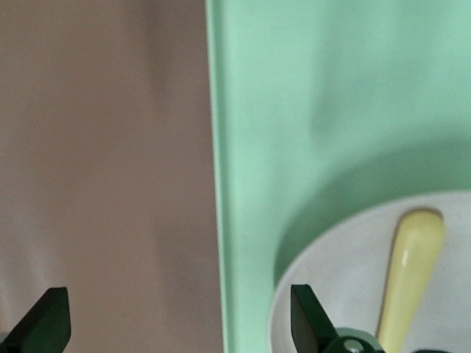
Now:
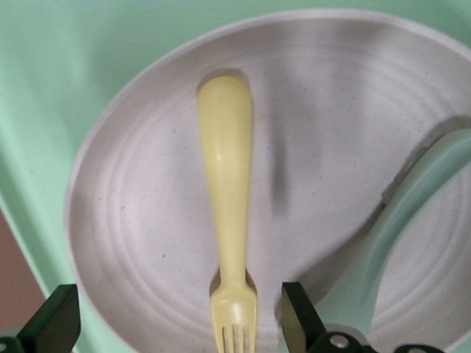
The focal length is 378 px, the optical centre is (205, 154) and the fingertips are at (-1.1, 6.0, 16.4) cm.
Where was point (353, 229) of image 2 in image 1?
out of view
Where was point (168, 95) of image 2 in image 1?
[378, 214]
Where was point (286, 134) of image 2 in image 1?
[462, 262]
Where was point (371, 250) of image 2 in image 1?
out of view
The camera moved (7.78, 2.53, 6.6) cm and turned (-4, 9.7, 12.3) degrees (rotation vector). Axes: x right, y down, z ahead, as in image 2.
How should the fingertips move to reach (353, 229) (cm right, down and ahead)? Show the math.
In image 1: out of view, so can't triangulate
Depth by eye ≈ 18.1 cm
Right of the camera = (x - centre x) * depth / focal length = (353 - 205) * 18.1 / 378 = 7.1 cm
Down from the camera = (y - centre y) * depth / focal length = (229 - 154) * 18.1 / 378 = 3.6 cm
From the fingertips = (right, down, depth) - fingertips = (7.1, 3.6, 18.1) - (-1.1, 6.0, 16.4) = (8.2, -2.4, 1.7) cm
Would closing now pinch that exact spot? no
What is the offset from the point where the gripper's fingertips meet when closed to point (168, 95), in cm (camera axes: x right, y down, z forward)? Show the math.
In image 1: (378, 214)
Lens distortion: small
Corrected for the turn = (378, 214) rotated by (4, -9.7, -12.3) degrees = (311, 155)
Parallax in x = 311 - 168 = 143 px
Pixels from centre = 311 - 205 = 106 px
Depth = (focal length * move right - pixels from centre * move ahead) / parallax = (378 * 7.78 - 106 * 6.6) / 143 = (2940.84 - 699.6) / 143 = 2241.24 / 143 = 15.7 cm
Right of the camera = (x - centre x) * depth / focal length = (168 - 205) * 15.7 / 378 = -1.5 cm
Down from the camera = (y - centre y) * depth / focal length = (95 - 154) * 15.7 / 378 = -2.5 cm
From the fingertips = (right, down, depth) - fingertips = (-1.5, -2.5, 15.7) - (-1.1, 6.0, 16.4) = (-0.4, -8.5, -0.7) cm
Would closing now pinch that exact spot? no
